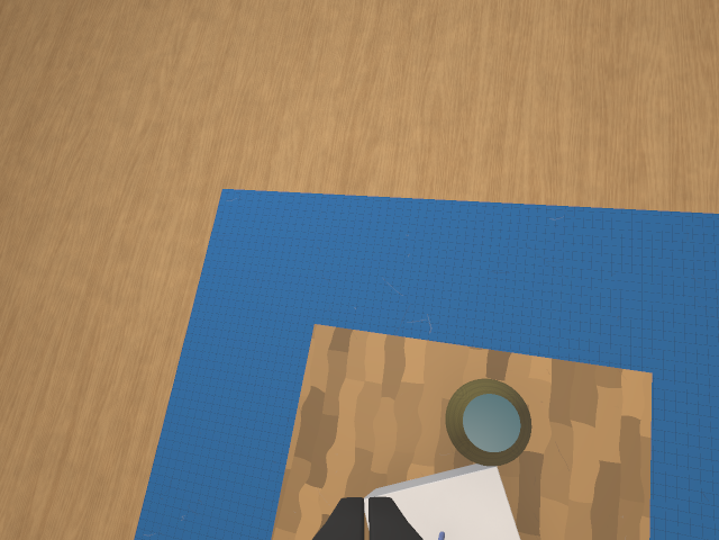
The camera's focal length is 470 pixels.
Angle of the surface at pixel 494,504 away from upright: 90 deg
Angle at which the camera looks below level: 69 deg
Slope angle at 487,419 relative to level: 0 deg
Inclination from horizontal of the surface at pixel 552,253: 0 deg
